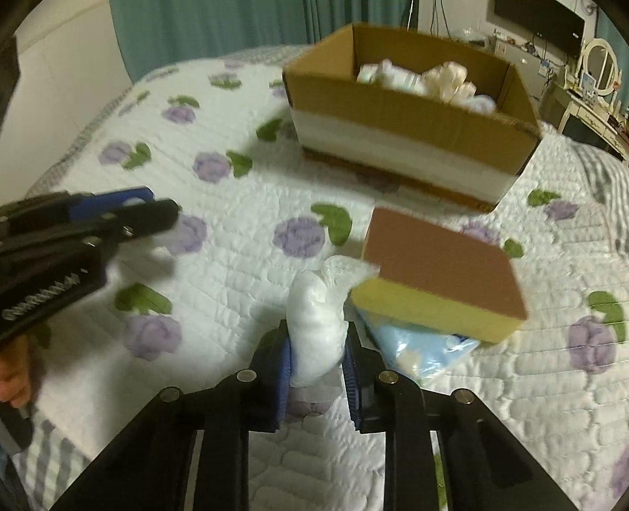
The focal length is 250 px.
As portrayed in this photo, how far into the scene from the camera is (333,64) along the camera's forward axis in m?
0.239

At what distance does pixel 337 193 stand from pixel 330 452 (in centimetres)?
21.2

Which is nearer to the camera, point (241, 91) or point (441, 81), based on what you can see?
point (441, 81)

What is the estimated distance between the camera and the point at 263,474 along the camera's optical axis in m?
0.107

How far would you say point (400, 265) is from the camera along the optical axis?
0.132 meters

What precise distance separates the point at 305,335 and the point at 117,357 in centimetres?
13.8

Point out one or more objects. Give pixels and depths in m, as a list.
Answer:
- light blue packet [420, 349]: 0.130 m
- white cotton wad [314, 319]: 0.097 m
- sponge [436, 274]: 0.128 m

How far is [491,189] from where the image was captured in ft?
0.595

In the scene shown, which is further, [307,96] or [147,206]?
[307,96]

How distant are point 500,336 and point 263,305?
0.533 feet

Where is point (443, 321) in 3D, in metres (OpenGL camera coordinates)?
(0.071, -0.036, -0.124)

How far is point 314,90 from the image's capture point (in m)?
0.177

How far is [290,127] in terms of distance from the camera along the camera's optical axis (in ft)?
0.951

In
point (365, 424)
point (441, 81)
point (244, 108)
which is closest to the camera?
point (365, 424)

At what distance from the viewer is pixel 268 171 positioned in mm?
258

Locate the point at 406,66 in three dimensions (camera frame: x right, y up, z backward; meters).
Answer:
(0.123, 0.256, -0.256)

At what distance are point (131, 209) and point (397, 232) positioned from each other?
150mm

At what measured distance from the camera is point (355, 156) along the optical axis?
0.744 feet
